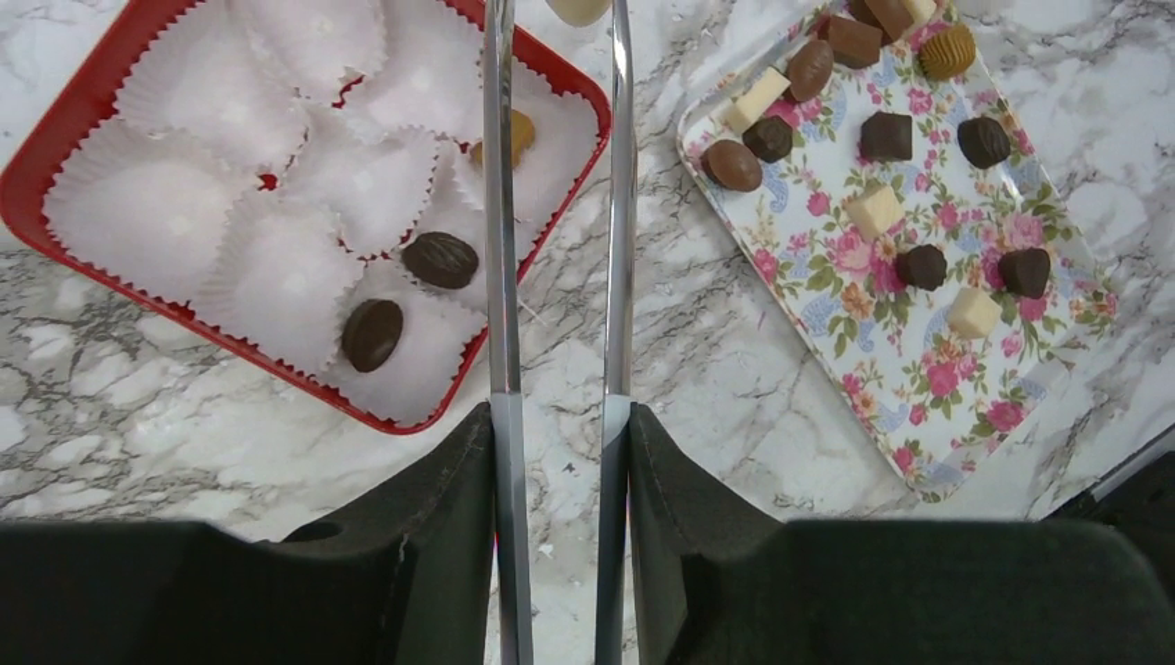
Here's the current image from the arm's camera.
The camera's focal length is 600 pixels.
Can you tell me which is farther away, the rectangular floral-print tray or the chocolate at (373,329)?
the rectangular floral-print tray
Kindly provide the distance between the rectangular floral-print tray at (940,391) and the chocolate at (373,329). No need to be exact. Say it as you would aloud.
thirty-five centimetres
